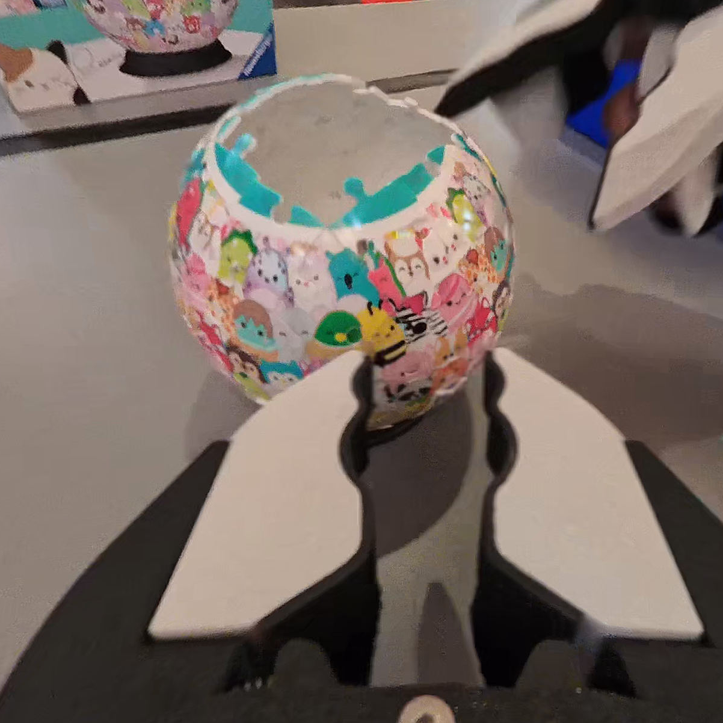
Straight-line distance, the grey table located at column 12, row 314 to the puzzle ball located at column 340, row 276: 206 mm.
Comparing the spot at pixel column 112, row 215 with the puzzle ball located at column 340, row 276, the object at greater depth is the spot at pixel column 112, row 215.
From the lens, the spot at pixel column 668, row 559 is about 62 mm away.
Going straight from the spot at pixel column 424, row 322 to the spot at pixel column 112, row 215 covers 248 mm.
